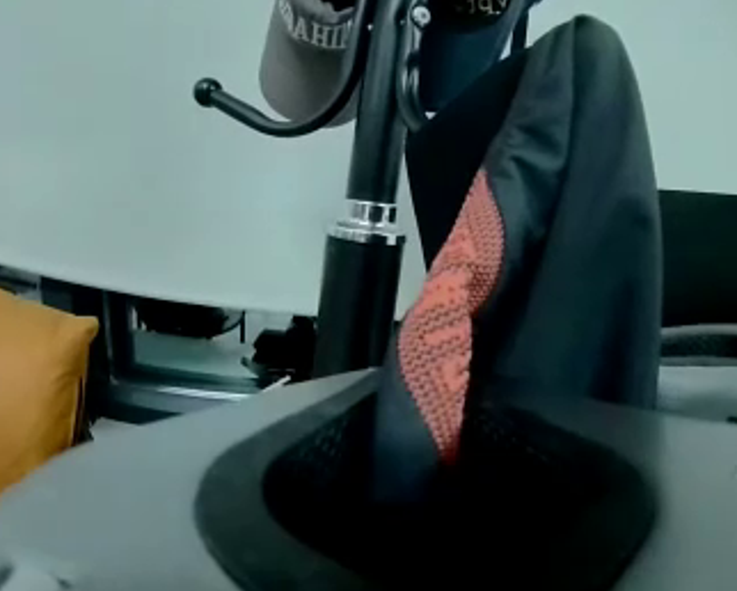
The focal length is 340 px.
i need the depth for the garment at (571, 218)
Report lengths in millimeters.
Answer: 86 mm
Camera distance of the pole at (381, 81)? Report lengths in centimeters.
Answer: 16.7 cm
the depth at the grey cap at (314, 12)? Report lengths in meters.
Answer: 0.184 m
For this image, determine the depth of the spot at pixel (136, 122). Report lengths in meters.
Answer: 0.471 m
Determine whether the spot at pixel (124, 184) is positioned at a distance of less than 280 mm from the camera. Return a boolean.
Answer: False
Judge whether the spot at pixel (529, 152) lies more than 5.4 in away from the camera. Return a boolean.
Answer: False
